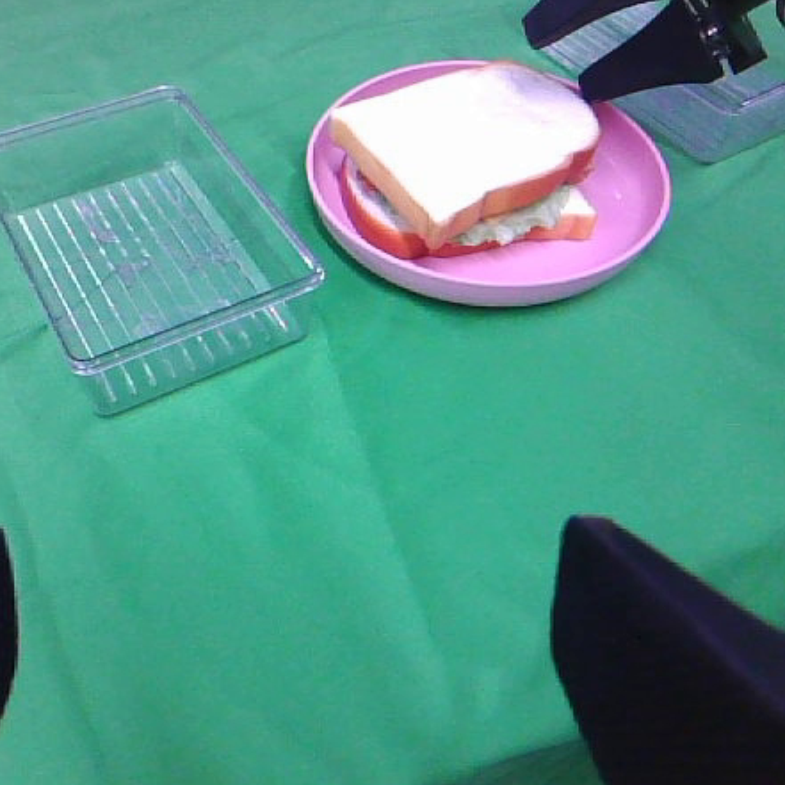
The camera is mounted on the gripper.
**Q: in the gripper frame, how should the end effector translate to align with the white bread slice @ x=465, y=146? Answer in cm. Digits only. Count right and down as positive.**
11.0, -0.4

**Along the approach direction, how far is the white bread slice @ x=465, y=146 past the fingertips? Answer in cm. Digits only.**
40.6

